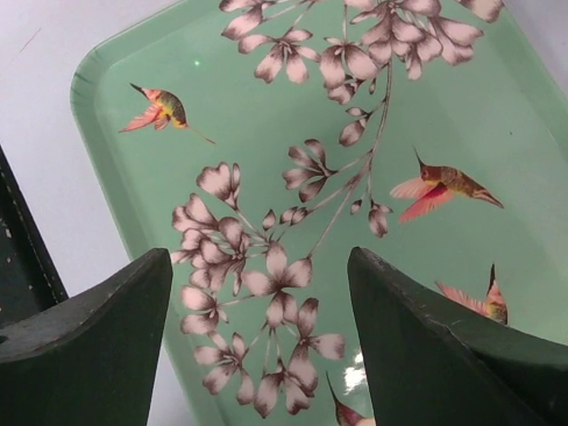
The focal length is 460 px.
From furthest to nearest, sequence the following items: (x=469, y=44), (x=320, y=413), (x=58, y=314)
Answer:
(x=469, y=44)
(x=320, y=413)
(x=58, y=314)

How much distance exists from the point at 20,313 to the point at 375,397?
308 mm

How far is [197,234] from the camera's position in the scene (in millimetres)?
325

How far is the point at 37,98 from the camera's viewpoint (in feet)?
1.169

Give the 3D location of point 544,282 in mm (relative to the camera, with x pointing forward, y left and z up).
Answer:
(299, -167, -44)

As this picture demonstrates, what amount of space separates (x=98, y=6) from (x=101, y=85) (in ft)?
0.235

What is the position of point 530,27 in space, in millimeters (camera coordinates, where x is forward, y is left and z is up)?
(326, -174, 132)

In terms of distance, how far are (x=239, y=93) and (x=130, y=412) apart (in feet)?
0.882

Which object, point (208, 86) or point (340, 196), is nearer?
point (340, 196)

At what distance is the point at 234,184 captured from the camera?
327 millimetres

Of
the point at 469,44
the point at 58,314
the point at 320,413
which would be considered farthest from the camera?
the point at 469,44

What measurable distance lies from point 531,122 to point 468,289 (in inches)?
4.77

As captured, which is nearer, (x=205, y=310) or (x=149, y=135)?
(x=205, y=310)

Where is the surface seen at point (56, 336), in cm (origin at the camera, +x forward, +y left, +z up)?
(7.6, 3.9, -2.1)

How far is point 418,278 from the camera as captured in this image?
307mm

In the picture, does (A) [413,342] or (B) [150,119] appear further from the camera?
(B) [150,119]

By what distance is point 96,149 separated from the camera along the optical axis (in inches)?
13.07

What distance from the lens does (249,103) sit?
33.4 centimetres

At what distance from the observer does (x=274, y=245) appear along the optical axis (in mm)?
318

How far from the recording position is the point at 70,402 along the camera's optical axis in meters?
0.072

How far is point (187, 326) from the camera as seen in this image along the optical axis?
1.041 ft

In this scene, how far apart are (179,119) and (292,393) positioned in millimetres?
211

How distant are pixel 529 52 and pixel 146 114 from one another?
27.6 centimetres
